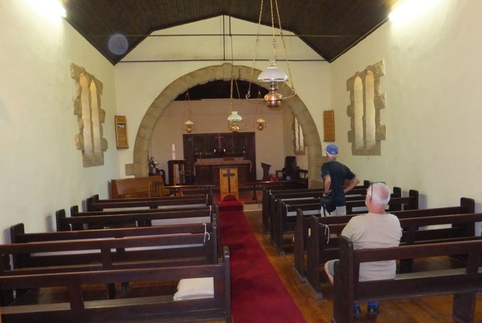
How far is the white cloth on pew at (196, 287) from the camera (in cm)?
242.2
